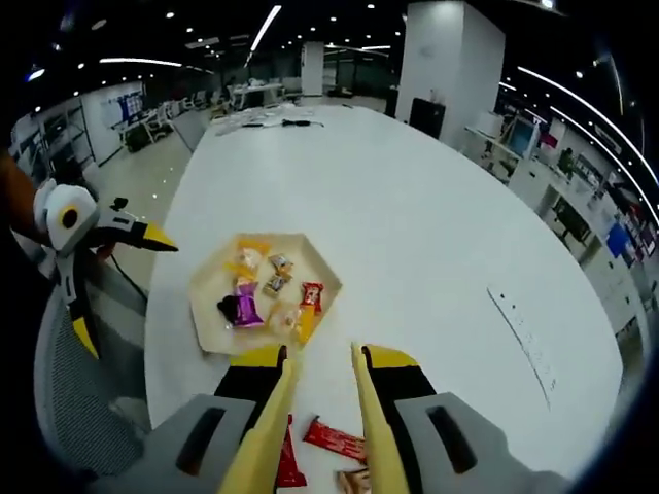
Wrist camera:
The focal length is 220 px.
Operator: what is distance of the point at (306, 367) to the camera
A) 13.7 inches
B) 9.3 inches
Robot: B)
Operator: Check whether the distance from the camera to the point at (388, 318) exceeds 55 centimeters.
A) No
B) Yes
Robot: A)
